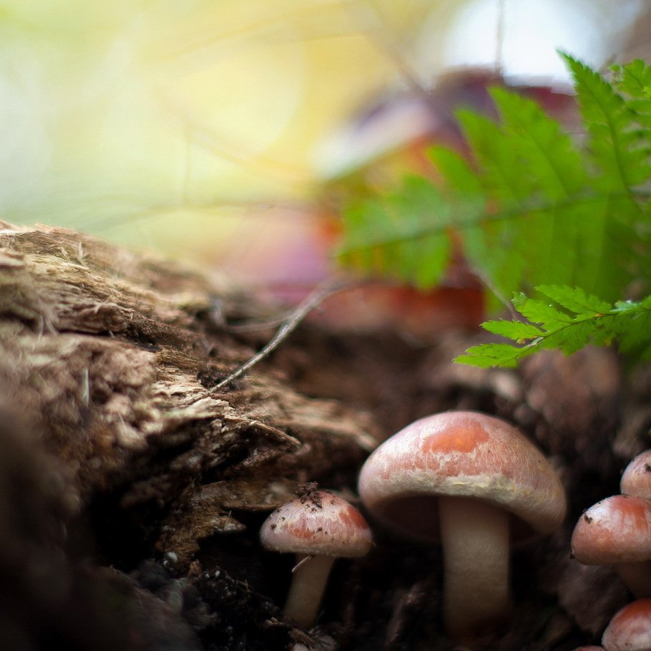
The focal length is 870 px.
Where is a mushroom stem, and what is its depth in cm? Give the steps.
Position in the image: (473, 566)
Edges: (470, 499), (473, 639)
Size in the image = √((473 − 470)² + (639 − 499)²) = 140 px
Physical size ≈ 3.3 cm
Distance from the camera = focal length × physical size ÷ size in the image = 870 × 3.3 ÷ 140 = 20.5 cm
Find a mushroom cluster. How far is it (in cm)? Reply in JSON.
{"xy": [480, 530], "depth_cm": 20.8}
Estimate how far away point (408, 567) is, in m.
0.23
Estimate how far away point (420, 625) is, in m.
0.21
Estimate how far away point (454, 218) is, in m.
0.26
